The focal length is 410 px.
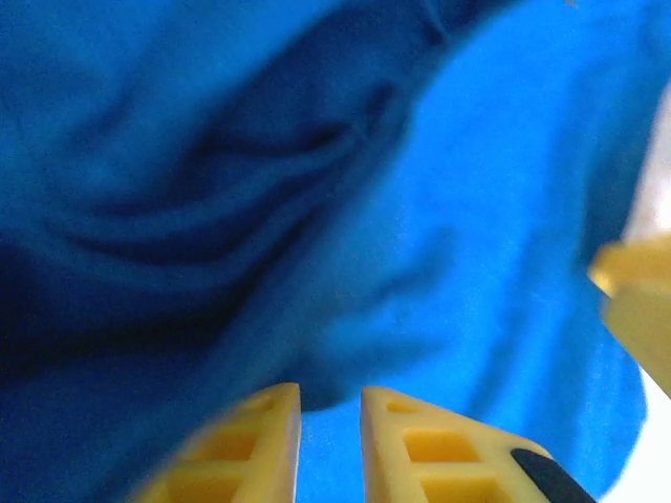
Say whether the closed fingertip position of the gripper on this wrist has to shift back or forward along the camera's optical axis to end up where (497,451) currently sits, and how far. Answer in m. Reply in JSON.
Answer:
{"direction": "back", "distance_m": 0.031}

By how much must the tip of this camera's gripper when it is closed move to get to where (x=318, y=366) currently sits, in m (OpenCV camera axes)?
(-0.004, -0.004, 0.017)

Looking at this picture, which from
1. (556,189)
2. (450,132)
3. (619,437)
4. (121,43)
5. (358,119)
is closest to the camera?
(121,43)

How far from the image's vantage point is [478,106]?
0.430 feet

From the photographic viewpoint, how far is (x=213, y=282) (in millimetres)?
89

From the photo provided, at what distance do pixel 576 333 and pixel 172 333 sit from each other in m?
0.16

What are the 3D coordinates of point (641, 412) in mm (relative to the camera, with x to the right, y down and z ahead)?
(151, 76, 197)

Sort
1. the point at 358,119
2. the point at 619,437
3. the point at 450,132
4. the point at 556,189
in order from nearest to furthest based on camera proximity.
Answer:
1. the point at 358,119
2. the point at 450,132
3. the point at 556,189
4. the point at 619,437

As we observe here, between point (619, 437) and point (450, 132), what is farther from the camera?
point (619, 437)

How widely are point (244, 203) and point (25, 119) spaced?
0.136 ft

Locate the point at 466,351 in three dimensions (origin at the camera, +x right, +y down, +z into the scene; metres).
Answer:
(0.045, 0.032, 0.136)

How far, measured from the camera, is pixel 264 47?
0.09m

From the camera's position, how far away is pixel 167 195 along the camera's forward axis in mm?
88

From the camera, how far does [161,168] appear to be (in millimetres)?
85

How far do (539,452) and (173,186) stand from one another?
0.08m

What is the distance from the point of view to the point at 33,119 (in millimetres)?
69

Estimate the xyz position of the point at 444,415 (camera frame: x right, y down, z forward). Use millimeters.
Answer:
(21, 29, 75)

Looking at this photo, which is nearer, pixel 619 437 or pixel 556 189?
pixel 556 189

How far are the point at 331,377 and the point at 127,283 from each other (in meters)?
0.06

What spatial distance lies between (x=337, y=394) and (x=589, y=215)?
13.5 cm

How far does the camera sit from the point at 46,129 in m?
0.07

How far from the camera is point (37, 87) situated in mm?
69

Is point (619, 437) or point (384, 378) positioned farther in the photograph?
point (619, 437)

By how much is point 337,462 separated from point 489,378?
0.203 ft

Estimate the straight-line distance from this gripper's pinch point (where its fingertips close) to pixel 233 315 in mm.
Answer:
30

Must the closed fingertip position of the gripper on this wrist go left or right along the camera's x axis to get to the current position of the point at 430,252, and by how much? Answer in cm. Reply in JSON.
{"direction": "right", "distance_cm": 3.0}

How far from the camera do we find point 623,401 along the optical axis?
7.45 inches
